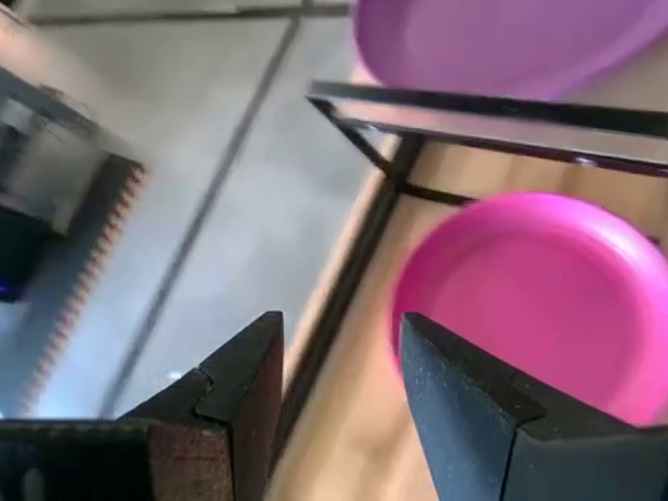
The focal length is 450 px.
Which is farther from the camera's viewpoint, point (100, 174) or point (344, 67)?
point (100, 174)

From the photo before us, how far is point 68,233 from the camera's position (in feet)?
8.01

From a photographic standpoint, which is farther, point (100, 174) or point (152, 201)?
point (100, 174)

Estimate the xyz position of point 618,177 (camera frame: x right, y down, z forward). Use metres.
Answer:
(0.217, -0.056, 0.356)

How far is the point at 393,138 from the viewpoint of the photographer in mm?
448

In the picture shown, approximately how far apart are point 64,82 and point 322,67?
2325mm

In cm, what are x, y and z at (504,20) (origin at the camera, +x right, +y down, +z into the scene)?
(10.2, -13.8, 27.7)

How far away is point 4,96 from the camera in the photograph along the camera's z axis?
7.656ft

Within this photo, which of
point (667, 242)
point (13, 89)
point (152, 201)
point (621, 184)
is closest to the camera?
point (667, 242)

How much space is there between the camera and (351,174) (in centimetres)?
161.1

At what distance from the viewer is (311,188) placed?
1684 millimetres

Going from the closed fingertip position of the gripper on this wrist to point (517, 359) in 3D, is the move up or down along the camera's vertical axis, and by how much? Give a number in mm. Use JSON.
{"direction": "down", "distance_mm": 63}

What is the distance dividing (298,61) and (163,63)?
41.09 inches

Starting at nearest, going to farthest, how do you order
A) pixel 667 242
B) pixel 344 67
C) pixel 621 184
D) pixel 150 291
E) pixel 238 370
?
pixel 238 370
pixel 667 242
pixel 621 184
pixel 344 67
pixel 150 291

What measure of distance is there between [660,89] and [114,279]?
2195mm

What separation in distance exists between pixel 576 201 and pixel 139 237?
2096mm

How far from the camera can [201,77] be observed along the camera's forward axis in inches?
90.50

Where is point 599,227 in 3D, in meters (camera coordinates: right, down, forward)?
(0.191, -0.017, 0.336)

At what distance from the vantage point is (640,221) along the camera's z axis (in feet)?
1.11

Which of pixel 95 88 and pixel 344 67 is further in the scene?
pixel 95 88

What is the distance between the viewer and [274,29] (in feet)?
6.94

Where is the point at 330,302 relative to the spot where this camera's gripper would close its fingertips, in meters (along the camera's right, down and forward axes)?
(-0.007, 0.029, 0.318)

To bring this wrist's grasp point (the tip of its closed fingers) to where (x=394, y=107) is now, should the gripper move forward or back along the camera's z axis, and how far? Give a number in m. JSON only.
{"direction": "forward", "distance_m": 0.162}

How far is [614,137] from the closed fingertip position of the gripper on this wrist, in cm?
19.0

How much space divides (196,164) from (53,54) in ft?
7.72

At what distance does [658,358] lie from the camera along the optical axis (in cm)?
29.7

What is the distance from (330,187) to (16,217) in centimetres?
183.2
